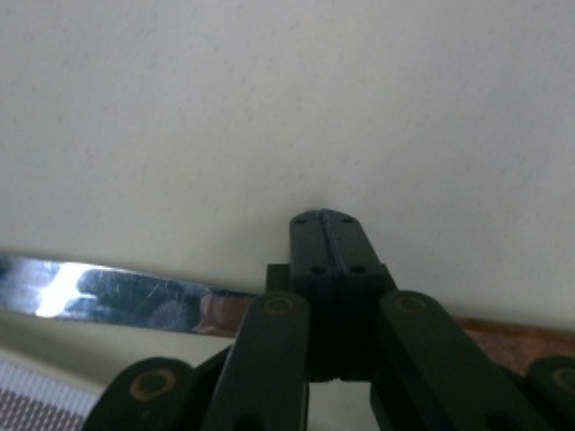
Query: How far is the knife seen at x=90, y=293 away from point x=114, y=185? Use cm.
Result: 3.3 cm
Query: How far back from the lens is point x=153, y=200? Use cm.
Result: 11.4 cm
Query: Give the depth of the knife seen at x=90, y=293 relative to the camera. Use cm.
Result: 11.5 cm
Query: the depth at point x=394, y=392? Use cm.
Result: 6.7 cm
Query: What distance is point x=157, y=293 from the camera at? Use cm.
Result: 11.7 cm
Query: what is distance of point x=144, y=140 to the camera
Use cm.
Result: 11.1 cm
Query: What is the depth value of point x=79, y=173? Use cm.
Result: 11.1 cm
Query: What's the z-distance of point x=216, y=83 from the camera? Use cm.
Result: 11.1 cm
